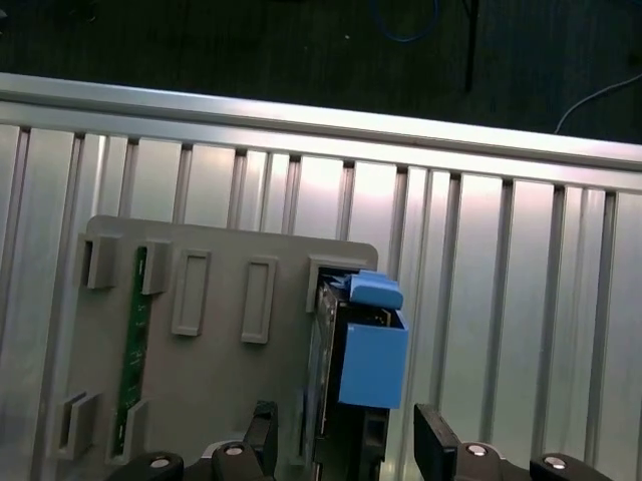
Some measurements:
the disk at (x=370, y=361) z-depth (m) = 0.129
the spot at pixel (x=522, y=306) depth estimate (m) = 0.291
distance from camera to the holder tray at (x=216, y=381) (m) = 0.275
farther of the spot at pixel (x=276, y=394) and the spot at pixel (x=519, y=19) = spot at pixel (x=519, y=19)
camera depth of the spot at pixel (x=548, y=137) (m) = 0.293
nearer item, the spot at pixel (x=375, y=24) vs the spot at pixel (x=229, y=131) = spot at pixel (x=229, y=131)
